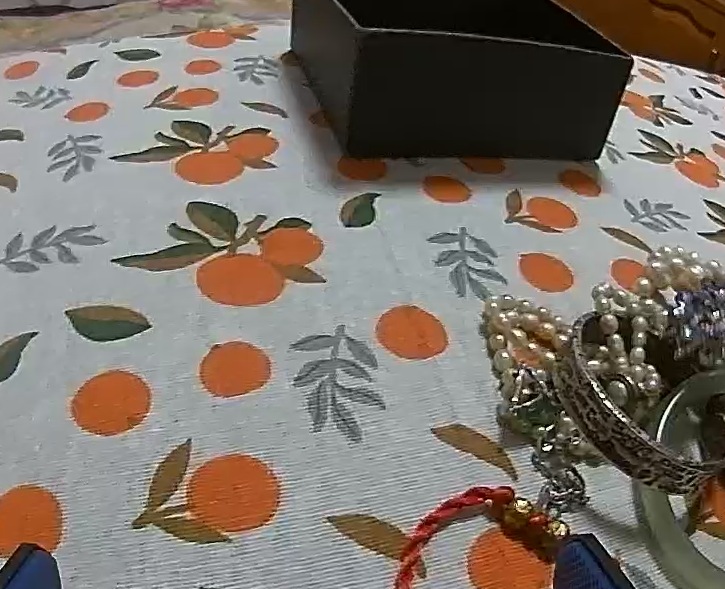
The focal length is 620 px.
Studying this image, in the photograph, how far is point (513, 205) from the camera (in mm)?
240

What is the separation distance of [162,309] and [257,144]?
0.100 m

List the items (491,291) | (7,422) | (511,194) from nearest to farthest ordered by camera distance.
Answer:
(7,422), (491,291), (511,194)

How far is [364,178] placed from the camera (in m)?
0.238

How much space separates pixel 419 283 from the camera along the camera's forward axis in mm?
198

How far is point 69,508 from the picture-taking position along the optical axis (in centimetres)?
12.6

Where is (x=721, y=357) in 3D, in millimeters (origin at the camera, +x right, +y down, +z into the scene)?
(109, 16, 163)

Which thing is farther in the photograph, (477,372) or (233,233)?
(233,233)

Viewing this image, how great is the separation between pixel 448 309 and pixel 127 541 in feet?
0.380

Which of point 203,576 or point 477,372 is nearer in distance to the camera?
point 203,576

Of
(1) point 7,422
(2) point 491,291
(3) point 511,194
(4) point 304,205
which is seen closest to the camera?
(1) point 7,422

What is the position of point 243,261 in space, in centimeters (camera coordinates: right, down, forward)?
(-3.8, -1.1, 19.5)

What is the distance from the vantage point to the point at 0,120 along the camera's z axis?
25.6 cm

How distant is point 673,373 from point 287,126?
184mm

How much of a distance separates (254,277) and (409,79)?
9.9cm

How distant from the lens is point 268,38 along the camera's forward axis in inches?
13.31

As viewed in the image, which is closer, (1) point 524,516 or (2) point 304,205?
(1) point 524,516

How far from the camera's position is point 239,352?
0.168m

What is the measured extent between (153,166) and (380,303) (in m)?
0.111

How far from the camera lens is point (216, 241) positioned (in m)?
0.201

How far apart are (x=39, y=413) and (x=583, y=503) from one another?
0.145 meters

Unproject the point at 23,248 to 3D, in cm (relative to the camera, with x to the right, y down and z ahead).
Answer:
(-11.6, -1.9, 19.0)

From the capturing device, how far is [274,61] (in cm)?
31.7
